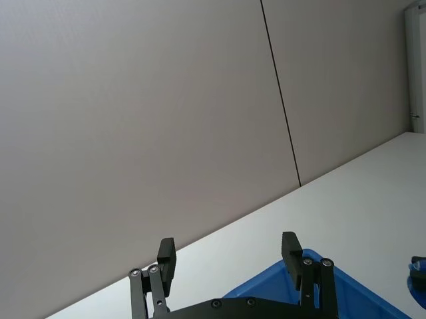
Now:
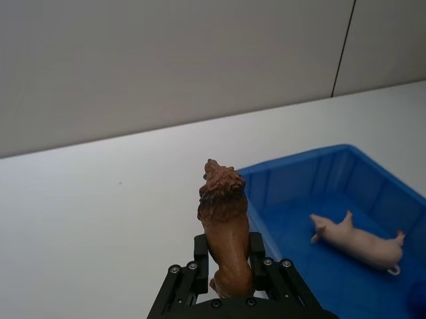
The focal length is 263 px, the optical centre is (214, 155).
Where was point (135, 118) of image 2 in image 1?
[127, 262]
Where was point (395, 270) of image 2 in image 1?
out of view
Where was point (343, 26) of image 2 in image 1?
[284, 131]
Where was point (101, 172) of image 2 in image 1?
out of view
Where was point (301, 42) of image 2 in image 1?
[254, 154]
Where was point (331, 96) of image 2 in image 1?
[300, 185]
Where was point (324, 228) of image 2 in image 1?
out of view
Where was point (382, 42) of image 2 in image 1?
[324, 130]
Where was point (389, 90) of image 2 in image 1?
[350, 163]
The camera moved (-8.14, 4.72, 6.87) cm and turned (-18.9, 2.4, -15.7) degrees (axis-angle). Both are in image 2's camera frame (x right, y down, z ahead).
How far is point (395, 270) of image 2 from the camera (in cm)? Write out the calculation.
In image 1: out of view, so can't triangulate
Estimated depth ≈ 25.5 cm
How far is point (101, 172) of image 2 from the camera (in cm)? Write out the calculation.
In image 1: out of view, so can't triangulate
Estimated depth ≈ 39.8 cm
